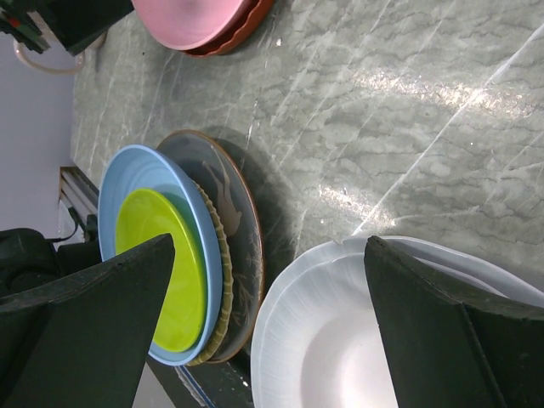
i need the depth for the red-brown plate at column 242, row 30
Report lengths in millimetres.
around 246 mm
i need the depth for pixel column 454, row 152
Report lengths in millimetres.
around 169 mm
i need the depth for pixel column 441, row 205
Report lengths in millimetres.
around 175 mm
